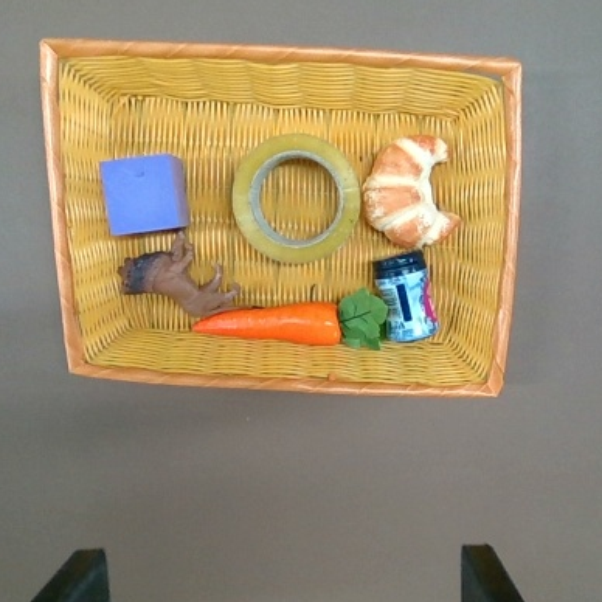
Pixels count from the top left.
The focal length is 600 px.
The blue-purple foam block at (141, 186) stays where it is. Does the tape need to be moved left or right to reach it?
=> Left.
Across the image, toward the orange carrot, which way does the brown toy animal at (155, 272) need to go? Left or right?
=> Right.
gripper goes 8 inches forward, fingertips short of the orange carrot?
=> Yes.
In this image, which way should the gripper move vertically to get farther from the tape? Answer up or down.
=> Down.
To get the tape onto the orange carrot, is the required image direction down or up?
=> Down.
